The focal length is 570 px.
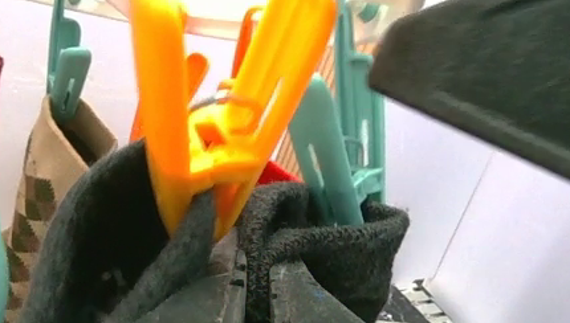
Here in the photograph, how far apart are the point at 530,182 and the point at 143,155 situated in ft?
2.549

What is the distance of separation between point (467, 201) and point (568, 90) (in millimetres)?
827

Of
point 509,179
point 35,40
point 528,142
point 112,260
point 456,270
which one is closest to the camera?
point 528,142

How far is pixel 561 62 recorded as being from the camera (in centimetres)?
8.9

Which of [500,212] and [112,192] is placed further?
[500,212]

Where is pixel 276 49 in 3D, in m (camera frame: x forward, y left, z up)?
(0.103, 0.002, 0.020)

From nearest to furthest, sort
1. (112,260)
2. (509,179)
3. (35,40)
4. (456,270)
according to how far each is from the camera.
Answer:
(112,260) < (35,40) < (509,179) < (456,270)

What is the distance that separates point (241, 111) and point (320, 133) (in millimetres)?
37

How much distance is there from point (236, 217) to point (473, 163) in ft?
2.539

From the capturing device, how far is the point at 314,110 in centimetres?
13.6

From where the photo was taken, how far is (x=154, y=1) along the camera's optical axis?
0.275ft

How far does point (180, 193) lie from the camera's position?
0.104 m

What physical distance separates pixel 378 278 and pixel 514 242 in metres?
0.734

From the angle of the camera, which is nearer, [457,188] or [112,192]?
[112,192]

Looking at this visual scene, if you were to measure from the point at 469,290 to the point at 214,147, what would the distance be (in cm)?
84.7

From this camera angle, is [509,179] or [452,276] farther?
[452,276]

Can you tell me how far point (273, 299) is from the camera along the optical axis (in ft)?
0.336

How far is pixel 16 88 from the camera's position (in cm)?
49.0

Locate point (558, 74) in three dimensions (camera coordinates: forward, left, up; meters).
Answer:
(0.089, -0.042, 0.013)

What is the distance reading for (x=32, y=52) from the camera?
1.586ft

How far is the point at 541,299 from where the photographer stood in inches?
30.47

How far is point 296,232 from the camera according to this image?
0.436 feet

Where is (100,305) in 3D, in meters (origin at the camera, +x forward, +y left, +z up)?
(0.111, 0.037, -0.028)
